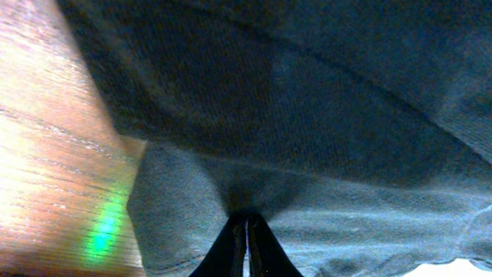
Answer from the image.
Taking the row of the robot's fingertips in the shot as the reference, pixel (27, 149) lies above it.
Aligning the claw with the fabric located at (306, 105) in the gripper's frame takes 1.6 centimetres to the right and 5.2 centimetres up.
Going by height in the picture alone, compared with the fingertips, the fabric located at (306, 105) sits higher.
